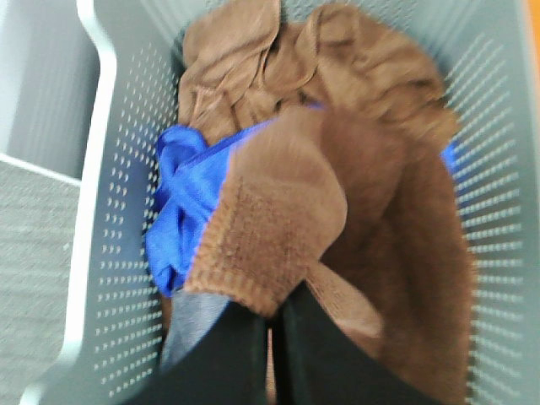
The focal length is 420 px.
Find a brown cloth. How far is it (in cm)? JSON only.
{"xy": [251, 67], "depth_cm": 35.9}
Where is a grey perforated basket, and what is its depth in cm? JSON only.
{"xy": [477, 40], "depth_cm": 29.8}
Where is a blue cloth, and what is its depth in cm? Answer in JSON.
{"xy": [194, 168], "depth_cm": 32.2}
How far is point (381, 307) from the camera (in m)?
0.29
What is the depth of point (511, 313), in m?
0.25
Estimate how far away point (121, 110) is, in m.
0.29
